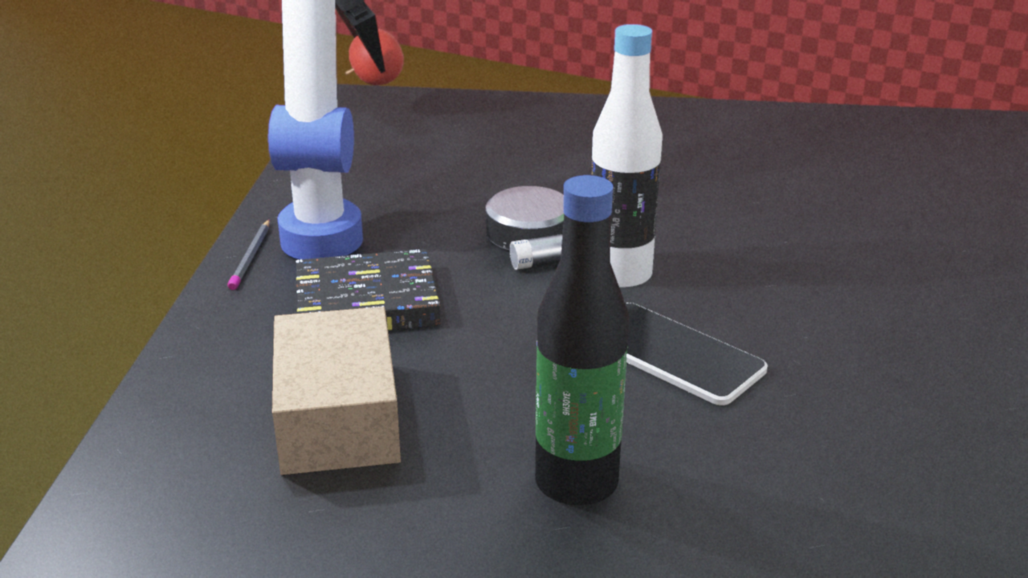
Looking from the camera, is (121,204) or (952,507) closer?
(952,507)

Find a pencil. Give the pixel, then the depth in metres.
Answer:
(248, 257), 1.080 metres

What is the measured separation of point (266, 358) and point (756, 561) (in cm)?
43.1

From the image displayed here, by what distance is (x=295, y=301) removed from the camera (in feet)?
3.372

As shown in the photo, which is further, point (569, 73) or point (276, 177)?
point (569, 73)

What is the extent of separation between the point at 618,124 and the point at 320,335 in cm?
31.1

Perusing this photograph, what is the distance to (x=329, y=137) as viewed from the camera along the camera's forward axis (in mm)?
1030

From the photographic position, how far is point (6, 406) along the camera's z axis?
7.917 ft

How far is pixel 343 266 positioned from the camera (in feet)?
3.408

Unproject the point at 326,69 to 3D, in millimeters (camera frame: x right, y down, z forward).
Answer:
(-168, -197, 1029)

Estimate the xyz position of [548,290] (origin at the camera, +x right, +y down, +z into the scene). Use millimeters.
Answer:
(22, 1, 743)

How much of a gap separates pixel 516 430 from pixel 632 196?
252 millimetres

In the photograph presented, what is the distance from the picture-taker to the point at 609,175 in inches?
39.29

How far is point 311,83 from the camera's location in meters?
1.025

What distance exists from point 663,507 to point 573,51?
3408 millimetres

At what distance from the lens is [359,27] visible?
1.219 m

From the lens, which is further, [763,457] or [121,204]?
[121,204]

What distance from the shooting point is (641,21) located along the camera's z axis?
12.750 ft

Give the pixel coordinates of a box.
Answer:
(372, 286)
